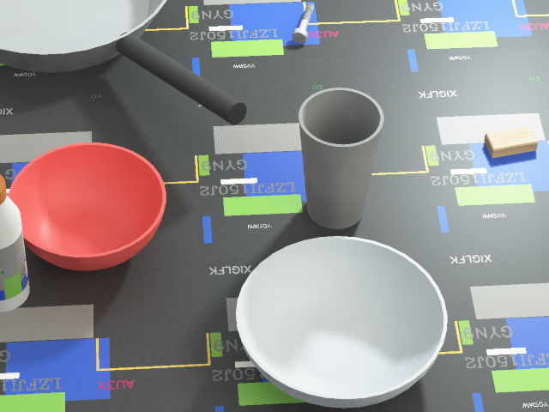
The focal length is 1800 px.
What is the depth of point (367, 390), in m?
1.47
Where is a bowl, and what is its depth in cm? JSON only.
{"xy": [341, 321], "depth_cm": 152.5}
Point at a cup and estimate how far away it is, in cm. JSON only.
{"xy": [339, 165], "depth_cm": 153.2}
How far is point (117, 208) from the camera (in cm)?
160.7
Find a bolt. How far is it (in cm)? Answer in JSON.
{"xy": [301, 31], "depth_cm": 176.1}
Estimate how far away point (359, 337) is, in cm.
151.3
